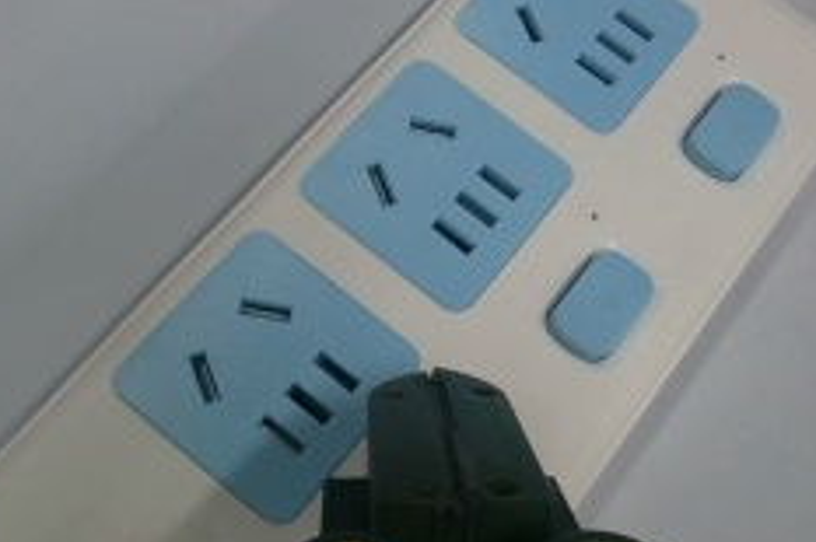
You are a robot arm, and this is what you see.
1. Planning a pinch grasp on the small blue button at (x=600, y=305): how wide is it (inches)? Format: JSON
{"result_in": 0.5}
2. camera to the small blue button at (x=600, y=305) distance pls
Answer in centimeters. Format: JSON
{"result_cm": 12.1}
